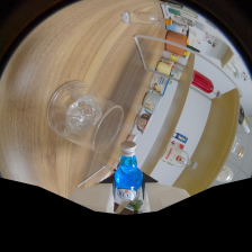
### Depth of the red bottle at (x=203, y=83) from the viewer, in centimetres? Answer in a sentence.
The red bottle at (x=203, y=83) is at a depth of 14.8 cm.

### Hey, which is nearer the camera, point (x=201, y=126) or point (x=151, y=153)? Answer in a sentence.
For point (x=201, y=126) versus point (x=151, y=153), closer to the camera is point (x=151, y=153).

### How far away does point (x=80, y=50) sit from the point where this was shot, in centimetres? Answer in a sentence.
The depth of point (x=80, y=50) is 9.1 cm.

